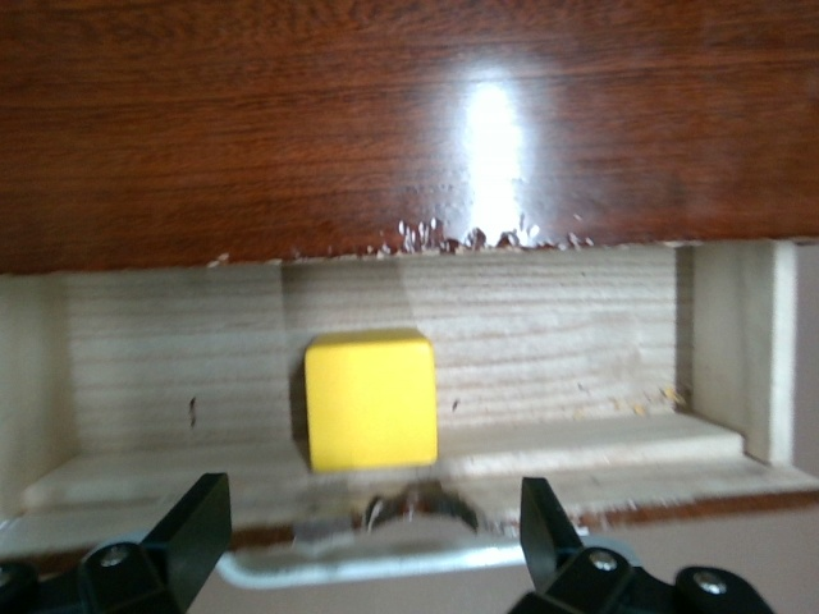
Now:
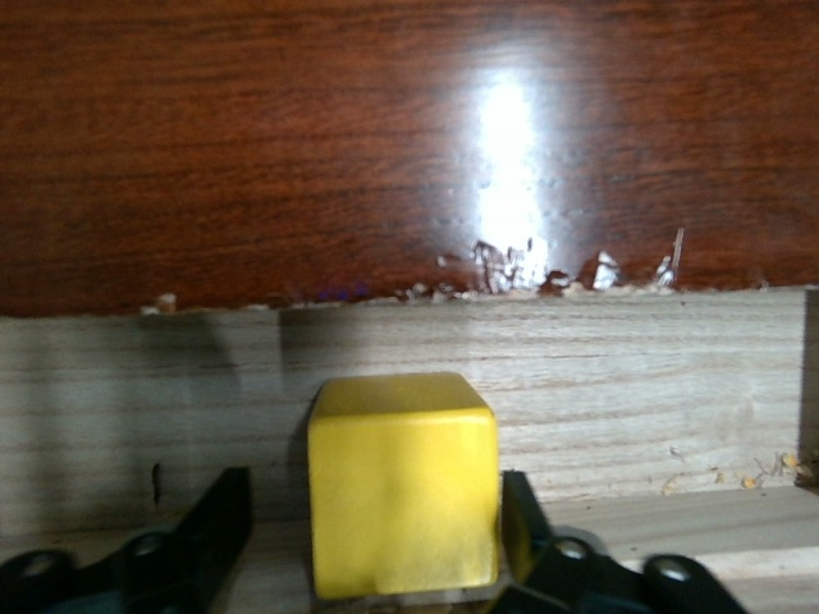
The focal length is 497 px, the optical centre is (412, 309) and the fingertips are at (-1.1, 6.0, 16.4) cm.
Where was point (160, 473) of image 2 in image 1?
[196, 405]
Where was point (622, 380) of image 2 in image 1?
[539, 332]
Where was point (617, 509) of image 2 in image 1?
[536, 428]
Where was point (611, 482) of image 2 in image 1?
[533, 410]
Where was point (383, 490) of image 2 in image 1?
[357, 395]
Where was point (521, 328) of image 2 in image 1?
[462, 293]
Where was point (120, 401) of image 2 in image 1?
[166, 351]
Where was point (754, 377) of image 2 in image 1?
[639, 330]
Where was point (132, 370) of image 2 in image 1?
[175, 328]
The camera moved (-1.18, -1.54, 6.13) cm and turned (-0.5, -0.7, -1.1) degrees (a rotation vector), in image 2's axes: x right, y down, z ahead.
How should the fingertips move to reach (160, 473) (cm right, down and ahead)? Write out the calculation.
Same point in image 1: (196, 405)
Lens distortion: small
With the camera's turn undone = (196, 405) rotated by (0.5, 0.7, 1.1) degrees = (202, 396)
Disparity in y = 396 - 473 = -77 px
Pixels from centre = 396 - 309 = 87 px
Depth = (focal length × move down - pixels from centre × move ahead) / disparity = (497 × (-1.54) - 87 × 6.13) / (-77) = (-765.38 - 533.31) / (-77) = -1298.69 / (-77) = 16.9 cm
Right of the camera ≈ -8.7 cm
Down from the camera ≈ 5.7 cm
From the fingertips = (right, down, depth) - fingertips = (-8.7, 5.7, 16.9) - (-1.1, 6.0, 16.4) = (-7.6, -0.3, 0.5) cm
Between the fingers? no
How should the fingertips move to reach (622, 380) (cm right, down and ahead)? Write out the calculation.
Same point in image 1: (539, 332)
Lens distortion: small
With the camera's turn undone = (539, 332) rotated by (0.5, 0.7, 1.1) degrees = (545, 330)
Disparity in x = 545 - 622 = -77 px
Pixels from centre = 545 - 412 = 133 px
Depth = (focal length × move right - pixels from centre × move ahead) / disparity = (497 × (-1.18) - 133 × 6.13) / (-77) = (-586.46 - 815.29) / (-77) = -1401.75 / (-77) = 18.2 cm
Right of the camera = (x - centre x) × depth / focal length = (622 - 412) × 18.2 / 497 = 7.7 cm
Down from the camera = (y - centre y) × depth / focal length = (380 - 309) × 18.2 / 497 = 2.6 cm
From the fingertips = (right, down, depth) - fingertips = (7.7, 2.6, 18.2) - (-1.1, 6.0, 16.4) = (8.8, -3.4, 1.8) cm
Between the fingers? no
